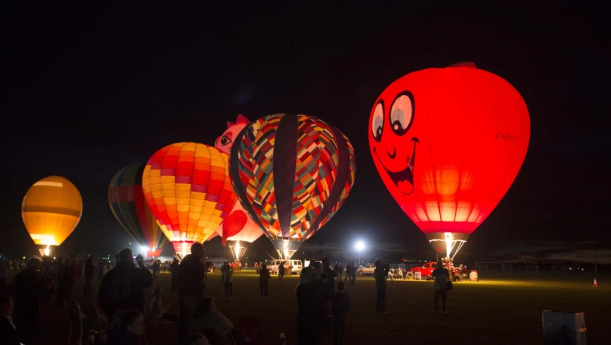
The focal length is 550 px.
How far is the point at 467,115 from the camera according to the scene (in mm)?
31781

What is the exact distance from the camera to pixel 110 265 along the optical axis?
52.1 meters

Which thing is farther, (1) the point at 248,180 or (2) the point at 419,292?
(1) the point at 248,180

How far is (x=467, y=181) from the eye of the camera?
32.0 metres

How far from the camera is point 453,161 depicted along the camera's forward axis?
3186cm

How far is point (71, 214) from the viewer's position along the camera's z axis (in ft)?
194

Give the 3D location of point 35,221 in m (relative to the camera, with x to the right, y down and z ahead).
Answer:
(-27.94, 5.09, 56.84)

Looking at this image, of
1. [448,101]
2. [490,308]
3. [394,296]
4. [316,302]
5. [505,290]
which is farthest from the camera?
[448,101]

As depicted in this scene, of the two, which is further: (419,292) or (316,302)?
(419,292)

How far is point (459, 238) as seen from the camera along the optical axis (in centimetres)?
3334

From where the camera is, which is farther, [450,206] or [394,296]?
[450,206]

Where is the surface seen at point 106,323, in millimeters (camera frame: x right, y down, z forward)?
(-2886, 2193, 7965)

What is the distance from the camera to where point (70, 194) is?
59.6 m

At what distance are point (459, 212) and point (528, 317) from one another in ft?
58.3

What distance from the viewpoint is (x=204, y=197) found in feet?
141

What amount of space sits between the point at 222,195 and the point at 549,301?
1131 inches

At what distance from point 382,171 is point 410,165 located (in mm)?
3314

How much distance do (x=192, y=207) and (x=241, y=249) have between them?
46.7 ft

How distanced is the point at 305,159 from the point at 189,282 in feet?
99.9

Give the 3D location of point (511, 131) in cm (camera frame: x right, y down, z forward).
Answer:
(1213, -244, 3231)

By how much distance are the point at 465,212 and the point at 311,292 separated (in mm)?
26837

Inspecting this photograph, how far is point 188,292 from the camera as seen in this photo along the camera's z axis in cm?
883

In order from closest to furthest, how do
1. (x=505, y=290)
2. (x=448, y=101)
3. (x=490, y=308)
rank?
(x=490, y=308)
(x=505, y=290)
(x=448, y=101)
